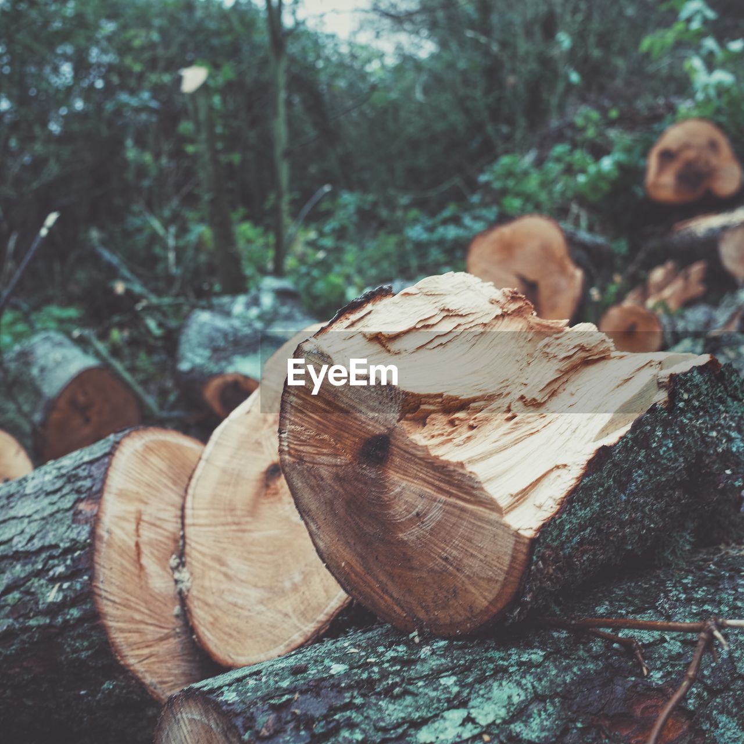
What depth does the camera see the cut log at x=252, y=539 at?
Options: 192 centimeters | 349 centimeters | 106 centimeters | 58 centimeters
106 centimeters

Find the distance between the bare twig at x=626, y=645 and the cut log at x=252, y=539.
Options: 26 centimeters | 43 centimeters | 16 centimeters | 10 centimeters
43 centimeters

